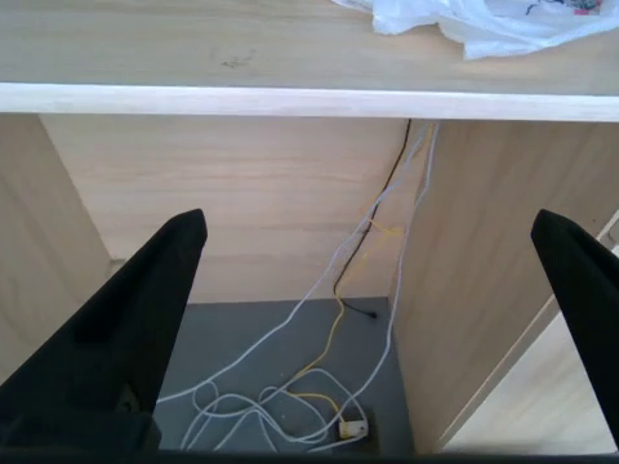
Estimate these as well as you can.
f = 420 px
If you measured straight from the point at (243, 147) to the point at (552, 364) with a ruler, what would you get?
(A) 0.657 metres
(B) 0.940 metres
A

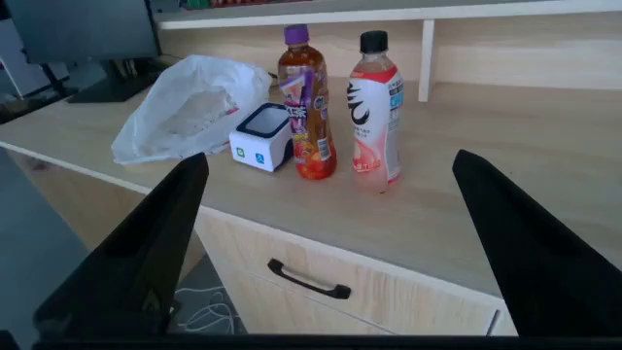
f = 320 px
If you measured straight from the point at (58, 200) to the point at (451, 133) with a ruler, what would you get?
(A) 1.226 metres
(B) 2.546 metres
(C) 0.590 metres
A

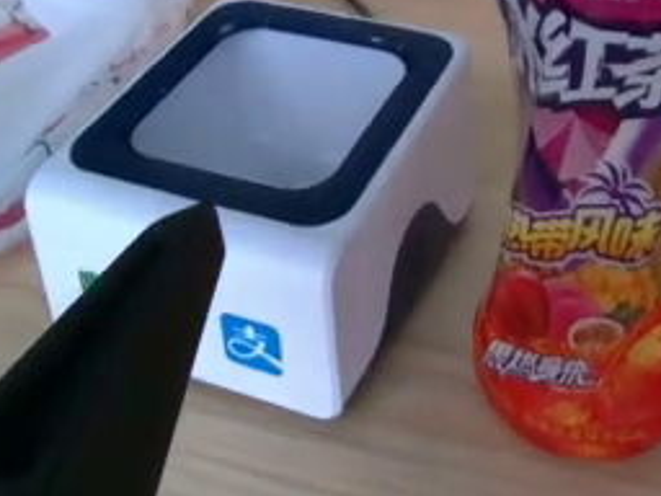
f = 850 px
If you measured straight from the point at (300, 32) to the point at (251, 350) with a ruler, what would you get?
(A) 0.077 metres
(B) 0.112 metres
B

